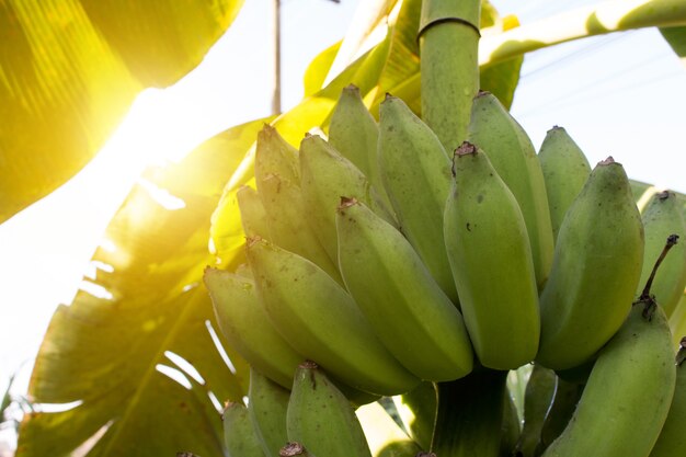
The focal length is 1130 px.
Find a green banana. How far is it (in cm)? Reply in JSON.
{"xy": [490, 263], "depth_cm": 56.2}
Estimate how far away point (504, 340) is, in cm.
58.1
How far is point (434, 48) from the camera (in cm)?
71.0
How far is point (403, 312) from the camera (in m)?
0.580
